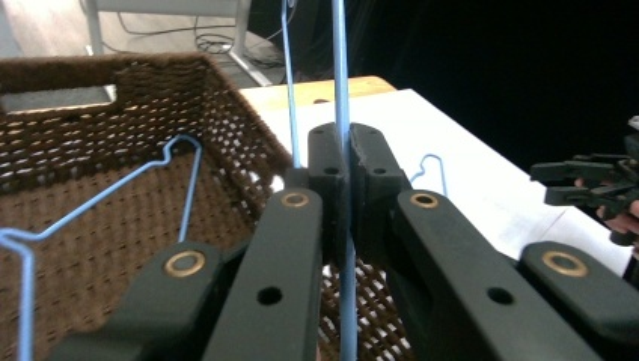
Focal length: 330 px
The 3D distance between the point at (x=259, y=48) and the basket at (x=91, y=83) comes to 2.16 meters.
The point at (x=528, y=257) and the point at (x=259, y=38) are 2.55 meters apart.
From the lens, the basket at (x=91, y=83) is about 0.29 meters away.
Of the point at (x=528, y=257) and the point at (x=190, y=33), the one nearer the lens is the point at (x=528, y=257).
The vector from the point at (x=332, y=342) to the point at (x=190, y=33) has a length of 2.29 meters.
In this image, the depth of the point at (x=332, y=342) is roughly 0.28 meters.
